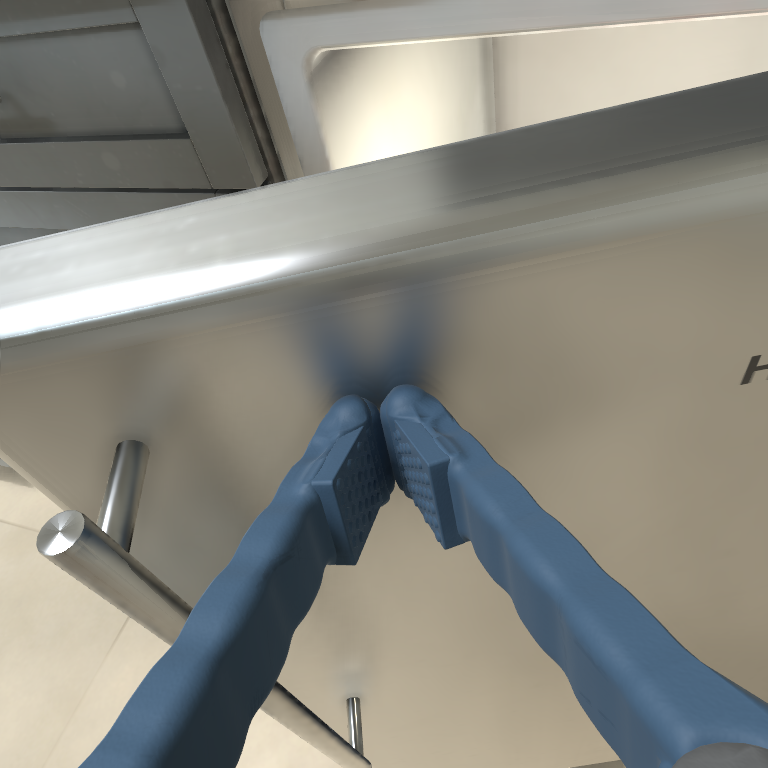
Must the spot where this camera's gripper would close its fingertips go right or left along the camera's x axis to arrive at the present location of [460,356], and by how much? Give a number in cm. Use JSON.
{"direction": "right", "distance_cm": 2.0}

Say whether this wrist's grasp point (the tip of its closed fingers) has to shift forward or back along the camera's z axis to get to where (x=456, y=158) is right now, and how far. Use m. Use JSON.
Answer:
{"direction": "back", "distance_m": 0.022}

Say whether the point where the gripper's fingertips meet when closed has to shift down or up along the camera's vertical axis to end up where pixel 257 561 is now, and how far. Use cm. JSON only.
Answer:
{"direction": "down", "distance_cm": 2.0}

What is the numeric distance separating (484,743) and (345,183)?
1.869 ft

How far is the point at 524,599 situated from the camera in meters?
0.107

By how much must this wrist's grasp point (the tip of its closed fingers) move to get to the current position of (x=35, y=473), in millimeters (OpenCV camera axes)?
(-108, 12, 4)

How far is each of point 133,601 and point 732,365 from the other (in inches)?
7.25

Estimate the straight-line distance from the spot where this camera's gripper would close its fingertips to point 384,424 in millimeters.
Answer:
14

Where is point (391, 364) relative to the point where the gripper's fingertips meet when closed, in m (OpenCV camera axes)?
(0.001, -0.021, -0.016)

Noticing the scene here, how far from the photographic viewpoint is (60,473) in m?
0.181

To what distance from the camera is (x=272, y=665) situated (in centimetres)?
11.1

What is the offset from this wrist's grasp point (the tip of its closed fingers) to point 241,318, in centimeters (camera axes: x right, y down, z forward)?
(-3.6, -3.2, -3.3)

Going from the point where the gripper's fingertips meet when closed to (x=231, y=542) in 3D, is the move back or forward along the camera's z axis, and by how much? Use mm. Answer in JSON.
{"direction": "forward", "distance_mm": 47}

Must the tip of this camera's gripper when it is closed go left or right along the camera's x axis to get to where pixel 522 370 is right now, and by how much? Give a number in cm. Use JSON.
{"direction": "right", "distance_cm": 3.9}

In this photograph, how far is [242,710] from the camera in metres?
0.102

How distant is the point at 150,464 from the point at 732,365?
181 mm

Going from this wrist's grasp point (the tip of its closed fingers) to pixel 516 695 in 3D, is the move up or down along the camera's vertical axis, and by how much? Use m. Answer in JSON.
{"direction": "down", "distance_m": 0.217}

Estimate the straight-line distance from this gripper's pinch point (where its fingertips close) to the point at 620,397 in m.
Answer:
0.074

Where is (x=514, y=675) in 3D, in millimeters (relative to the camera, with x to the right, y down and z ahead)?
(89, 198, 395)

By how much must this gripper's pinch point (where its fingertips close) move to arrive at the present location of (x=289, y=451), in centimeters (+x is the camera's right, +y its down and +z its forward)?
(-3.1, 0.6, 0.9)
